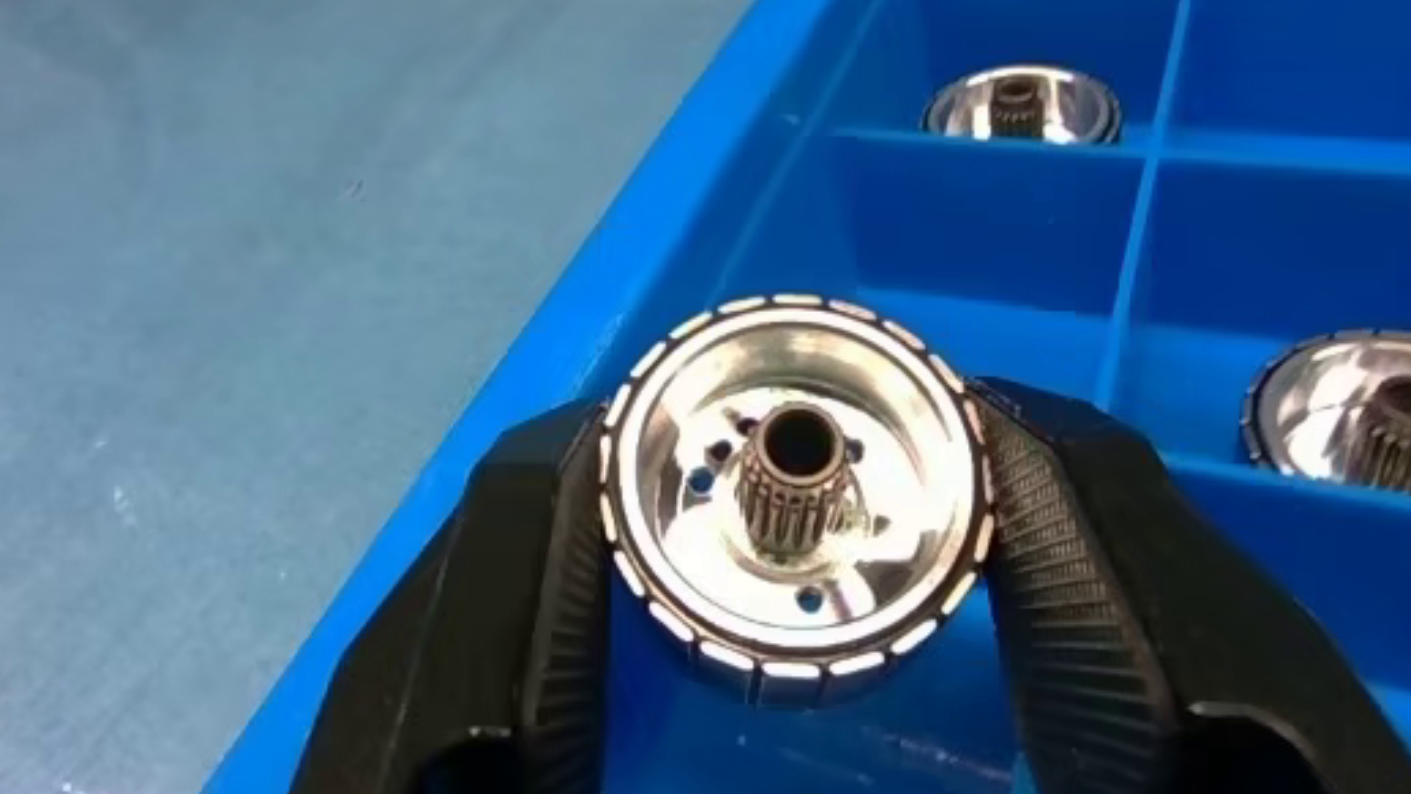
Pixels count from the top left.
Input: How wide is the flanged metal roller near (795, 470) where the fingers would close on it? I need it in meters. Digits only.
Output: 0.035
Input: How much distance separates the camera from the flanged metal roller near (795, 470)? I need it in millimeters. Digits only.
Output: 95
